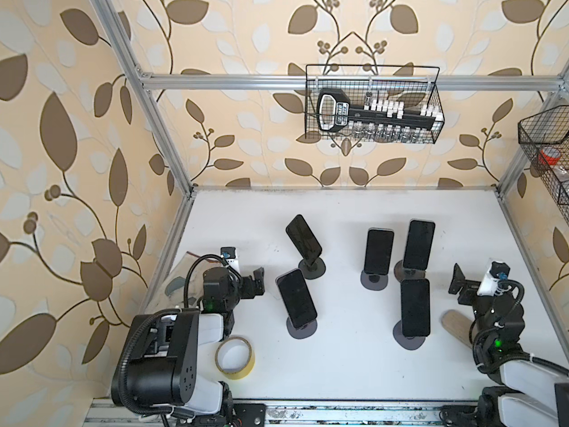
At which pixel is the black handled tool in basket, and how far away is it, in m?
(335, 112), 0.858 m
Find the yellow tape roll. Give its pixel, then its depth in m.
(234, 357), 0.855 m
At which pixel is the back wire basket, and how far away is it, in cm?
(387, 104), 82.5 cm
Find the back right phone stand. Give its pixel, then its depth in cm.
(402, 273), 99.2 cm
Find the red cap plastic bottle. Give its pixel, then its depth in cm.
(547, 154), 88.1 cm
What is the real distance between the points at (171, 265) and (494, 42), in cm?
111.5
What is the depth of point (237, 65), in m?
0.915
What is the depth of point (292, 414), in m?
0.771
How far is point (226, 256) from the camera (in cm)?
82.3
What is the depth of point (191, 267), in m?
0.833
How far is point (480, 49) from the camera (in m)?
0.875
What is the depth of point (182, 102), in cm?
100.7
